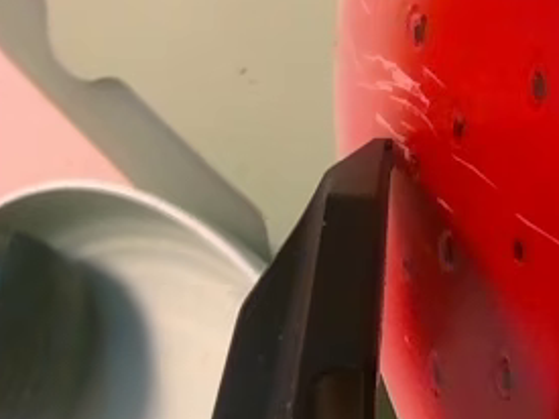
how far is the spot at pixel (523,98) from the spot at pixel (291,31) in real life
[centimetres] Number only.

11.7

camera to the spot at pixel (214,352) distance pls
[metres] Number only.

0.221

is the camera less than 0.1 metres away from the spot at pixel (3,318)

no

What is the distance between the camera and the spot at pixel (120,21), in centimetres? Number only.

23.7

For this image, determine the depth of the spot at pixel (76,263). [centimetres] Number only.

24.7

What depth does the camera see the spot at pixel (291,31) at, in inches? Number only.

7.9

